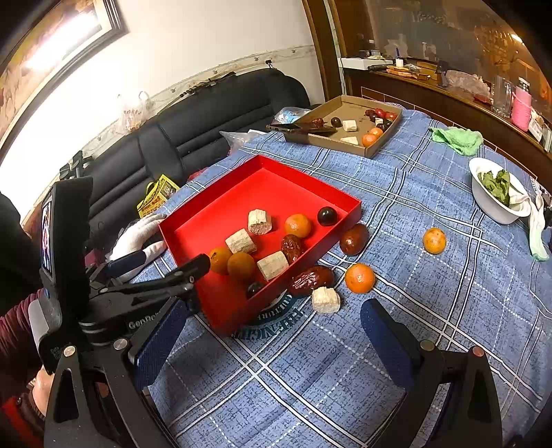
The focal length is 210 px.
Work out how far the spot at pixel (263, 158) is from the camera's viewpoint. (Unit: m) 0.386 meters or so.
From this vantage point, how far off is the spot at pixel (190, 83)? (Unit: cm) 101.3 centimeters or so.
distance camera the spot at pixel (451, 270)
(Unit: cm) The depth is 19.5 centimeters.
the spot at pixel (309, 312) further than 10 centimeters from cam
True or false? True
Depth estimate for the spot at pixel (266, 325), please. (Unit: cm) Close to 22.0 centimeters.
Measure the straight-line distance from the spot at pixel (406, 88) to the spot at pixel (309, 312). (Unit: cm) 95.9 centimeters or so.
